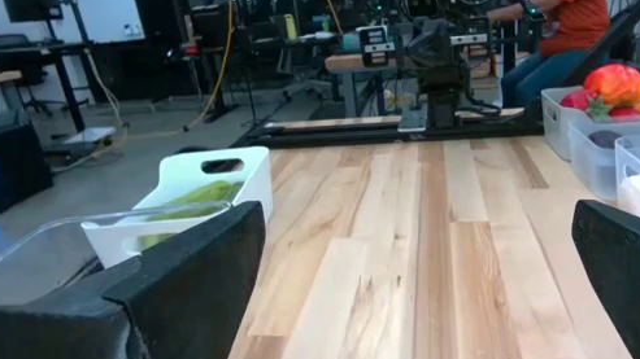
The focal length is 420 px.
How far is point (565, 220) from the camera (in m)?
0.461
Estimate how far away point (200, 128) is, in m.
4.279
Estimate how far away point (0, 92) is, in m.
3.281
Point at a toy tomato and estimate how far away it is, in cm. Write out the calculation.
Location: (617, 81)
Endpoints: (614, 64), (614, 105)
Size in pixels = 105 − 64 = 41 px
True size ≈ 6.2 cm
Distance from the camera = focal length × true size ÷ size in pixels = 420 × 6.2 ÷ 41 = 63.5 cm
